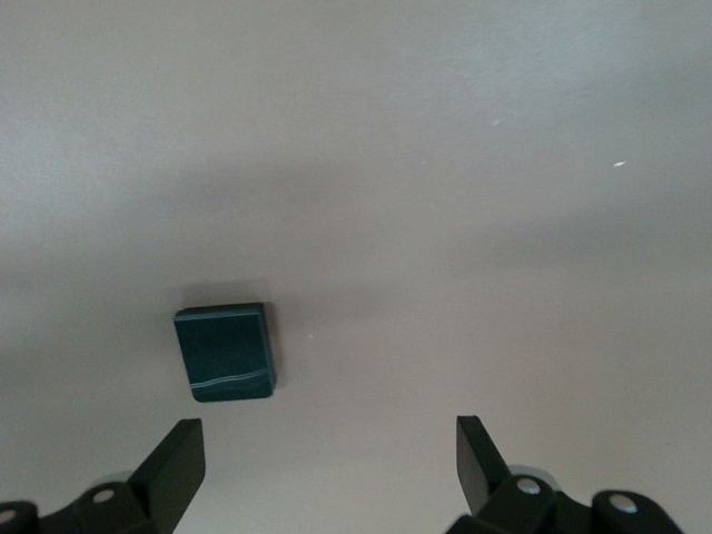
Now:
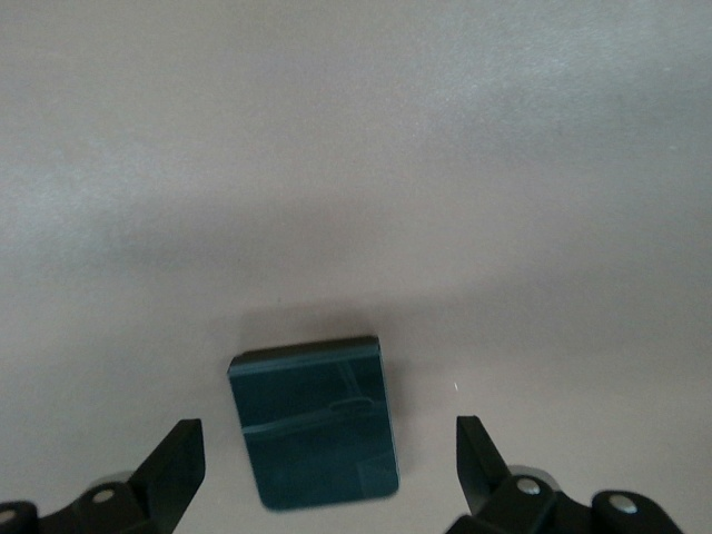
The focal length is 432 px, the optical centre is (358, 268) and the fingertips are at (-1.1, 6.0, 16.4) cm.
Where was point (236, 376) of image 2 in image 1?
[179, 321]
